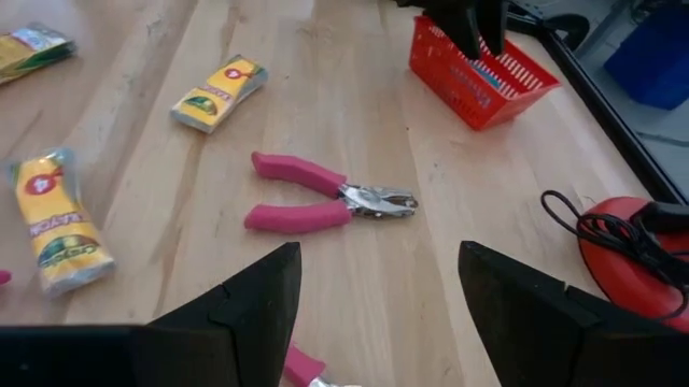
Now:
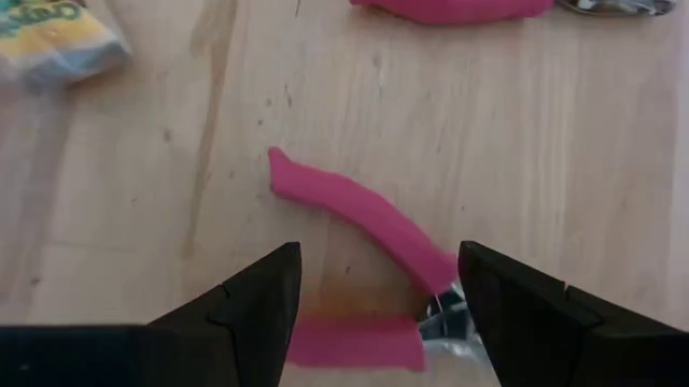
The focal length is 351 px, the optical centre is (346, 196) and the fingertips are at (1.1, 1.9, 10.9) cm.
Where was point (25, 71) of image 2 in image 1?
[54, 283]
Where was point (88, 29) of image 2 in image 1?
[98, 257]
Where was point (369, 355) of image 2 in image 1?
out of view
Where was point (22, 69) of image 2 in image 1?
[53, 282]
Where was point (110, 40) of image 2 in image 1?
[109, 261]
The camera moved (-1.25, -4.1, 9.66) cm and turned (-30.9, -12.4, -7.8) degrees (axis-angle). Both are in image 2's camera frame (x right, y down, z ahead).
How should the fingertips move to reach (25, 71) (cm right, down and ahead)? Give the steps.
In image 1: (54, 283)
Lens distortion: small
Without the rotation = (54, 283) rotated by (30.9, 12.4, 7.8) degrees = (161, 57)
Disparity in x = 161 − 25 = 136 px
Pixels from centre = 161 − 346 = -185 px
Depth = (focal length × move right − pixels from centre × move ahead) ÷ disparity = (351 × (-1.25) − (-185) × 9.66) ÷ 136 = (-438.75 − (-1787.1)) ÷ 136 = 1348.35 ÷ 136 = 9.9 cm
Right of the camera = (x − centre x) × depth ÷ focal length = (25 − 346) × 9.9 ÷ 351 = -9.1 cm
Down from the camera = (y − centre y) × depth ÷ focal length = (71 − 196) × 9.9 ÷ 351 = -3.5 cm
From the fingertips = (right, down, depth) − fingertips = (-9.1, -3.5, 9.9) − (1.1, 1.9, 10.9) = (-10.2, -5.4, -1.0) cm
Between the fingers? no
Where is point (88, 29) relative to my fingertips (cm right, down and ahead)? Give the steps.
In image 1: (98, 257)
Lens distortion: small
Without the rotation = (98, 257) rotated by (30.9, 12.4, 7.8) degrees = (193, 36)
Disparity in x = 193 − 88 = 105 px
Pixels from centre = 193 − 346 = -153 px
Depth = (focal length × move right − pixels from centre × move ahead) ÷ disparity = (351 × (-1.25) − (-153) × 9.66) ÷ 105 = (-438.75 − (-1477.98)) ÷ 105 = 1039.23 ÷ 105 = 9.9 cm
Right of the camera ≈ -7.4 cm
Down from the camera ≈ -4.8 cm
From the fingertips = (right, down, depth) − fingertips = (-7.4, -4.8, 9.9) − (1.1, 1.9, 10.9) = (-8.5, -6.7, -1.0) cm
Between the fingers? no
